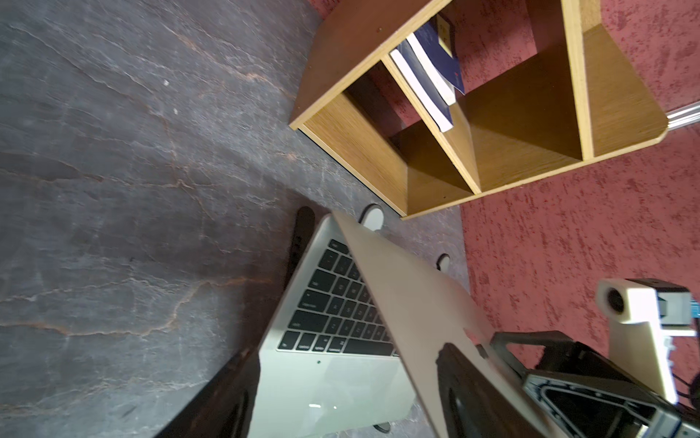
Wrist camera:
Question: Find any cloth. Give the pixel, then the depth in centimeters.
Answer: no cloth visible

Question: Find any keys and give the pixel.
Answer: (337, 304)

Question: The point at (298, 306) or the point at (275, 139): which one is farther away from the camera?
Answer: the point at (275, 139)

